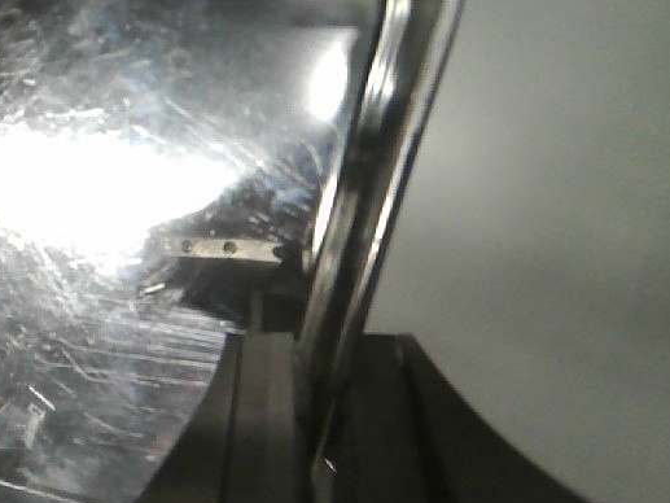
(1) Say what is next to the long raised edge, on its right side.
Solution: A plain, smooth grey surface is to the right of the raised edge.
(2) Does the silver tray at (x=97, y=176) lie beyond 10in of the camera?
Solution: No
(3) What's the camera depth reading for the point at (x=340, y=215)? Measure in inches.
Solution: 5.7in
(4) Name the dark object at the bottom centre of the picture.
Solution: the gripper's jaws
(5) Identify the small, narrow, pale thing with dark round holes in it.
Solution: It is a small strip, apparently metal, with holes in it.
